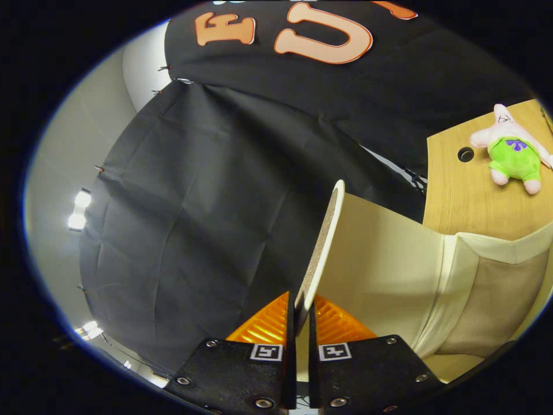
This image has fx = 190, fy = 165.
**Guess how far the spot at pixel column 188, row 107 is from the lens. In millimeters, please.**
Looks like 792 millimeters.

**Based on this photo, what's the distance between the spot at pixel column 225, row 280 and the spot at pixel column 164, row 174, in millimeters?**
About 597 millimeters apart.

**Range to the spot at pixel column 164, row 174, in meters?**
Somewhere near 0.754 meters.

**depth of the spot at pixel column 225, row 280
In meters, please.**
Approximately 0.684 meters.

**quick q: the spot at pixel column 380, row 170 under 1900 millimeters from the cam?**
Yes

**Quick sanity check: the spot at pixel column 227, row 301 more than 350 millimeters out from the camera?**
Yes

